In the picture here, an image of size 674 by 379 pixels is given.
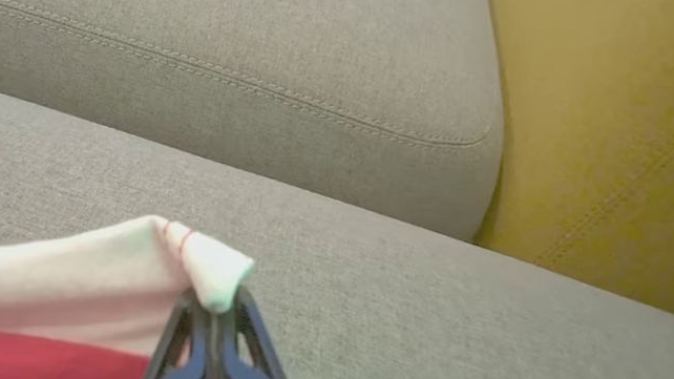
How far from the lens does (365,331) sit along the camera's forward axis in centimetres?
18.8

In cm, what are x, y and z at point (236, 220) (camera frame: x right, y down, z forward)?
(-4.1, 1.3, 21.3)

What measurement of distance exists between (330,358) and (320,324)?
14 millimetres

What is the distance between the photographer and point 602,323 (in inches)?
8.91

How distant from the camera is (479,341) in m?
0.199

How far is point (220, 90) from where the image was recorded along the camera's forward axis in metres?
0.329

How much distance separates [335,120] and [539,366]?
0.626 ft

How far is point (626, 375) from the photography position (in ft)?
0.682

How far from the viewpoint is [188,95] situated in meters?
0.328

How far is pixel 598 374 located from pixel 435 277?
0.064 meters

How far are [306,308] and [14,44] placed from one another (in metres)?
0.271

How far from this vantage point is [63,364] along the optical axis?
13.4 cm

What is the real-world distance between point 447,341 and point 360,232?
0.193 ft

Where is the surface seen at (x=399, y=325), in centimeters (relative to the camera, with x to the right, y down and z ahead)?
(2.2, 5.0, 19.5)

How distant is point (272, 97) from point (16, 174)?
17.1cm

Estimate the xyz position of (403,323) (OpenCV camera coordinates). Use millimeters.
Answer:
(24, 49, 195)

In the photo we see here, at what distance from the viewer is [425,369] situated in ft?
0.600

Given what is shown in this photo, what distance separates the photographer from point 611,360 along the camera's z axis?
212 millimetres
